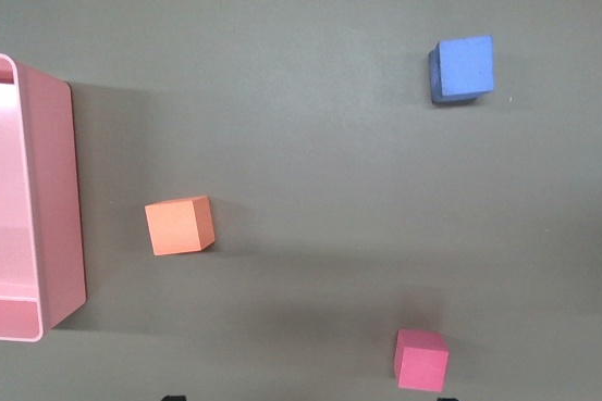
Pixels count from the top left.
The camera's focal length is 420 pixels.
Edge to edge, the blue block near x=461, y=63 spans 70 mm.
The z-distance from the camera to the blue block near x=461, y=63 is 470 mm.
